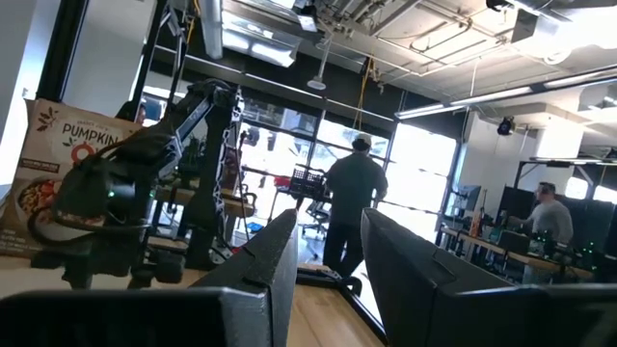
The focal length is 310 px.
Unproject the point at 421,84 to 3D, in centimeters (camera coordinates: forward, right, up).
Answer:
(480.7, 175.0, 139.8)

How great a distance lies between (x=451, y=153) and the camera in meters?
5.280

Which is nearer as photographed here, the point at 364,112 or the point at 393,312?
the point at 393,312

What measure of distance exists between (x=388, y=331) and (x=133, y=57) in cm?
362.2

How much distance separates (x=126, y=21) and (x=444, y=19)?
3.264m

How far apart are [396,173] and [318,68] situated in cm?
211.4

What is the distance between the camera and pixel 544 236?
3.216 m

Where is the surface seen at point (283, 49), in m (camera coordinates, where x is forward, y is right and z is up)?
(4.303, -0.333, 1.727)

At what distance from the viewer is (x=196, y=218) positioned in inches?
27.89

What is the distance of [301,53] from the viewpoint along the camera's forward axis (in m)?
4.819

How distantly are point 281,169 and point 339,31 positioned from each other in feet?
7.087

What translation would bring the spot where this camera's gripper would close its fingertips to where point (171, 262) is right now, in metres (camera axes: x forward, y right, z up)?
(0.348, -0.211, -0.110)

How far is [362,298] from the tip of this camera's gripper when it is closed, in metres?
0.755

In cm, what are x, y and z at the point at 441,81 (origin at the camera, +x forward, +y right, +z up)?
(456.5, 194.7, 137.1)

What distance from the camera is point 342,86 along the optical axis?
5015 mm

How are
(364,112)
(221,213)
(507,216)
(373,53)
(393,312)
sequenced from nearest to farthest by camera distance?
1. (393,312)
2. (221,213)
3. (507,216)
4. (373,53)
5. (364,112)

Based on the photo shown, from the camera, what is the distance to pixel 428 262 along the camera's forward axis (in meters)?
0.069

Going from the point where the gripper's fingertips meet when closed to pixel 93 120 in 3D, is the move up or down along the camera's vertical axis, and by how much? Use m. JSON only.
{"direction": "up", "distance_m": 0.116}

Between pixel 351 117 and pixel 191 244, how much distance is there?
4609mm

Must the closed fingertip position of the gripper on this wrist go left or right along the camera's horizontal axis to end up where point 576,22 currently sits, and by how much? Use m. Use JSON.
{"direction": "right", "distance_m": 2.065}

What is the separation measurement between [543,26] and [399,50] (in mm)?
1762

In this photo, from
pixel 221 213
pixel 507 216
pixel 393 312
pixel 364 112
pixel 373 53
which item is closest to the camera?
pixel 393 312

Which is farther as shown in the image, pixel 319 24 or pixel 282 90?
pixel 282 90

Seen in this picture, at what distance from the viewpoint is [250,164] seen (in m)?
4.853

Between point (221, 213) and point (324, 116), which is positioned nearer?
point (221, 213)

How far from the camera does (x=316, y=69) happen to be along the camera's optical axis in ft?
16.049

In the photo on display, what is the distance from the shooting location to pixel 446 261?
69 mm
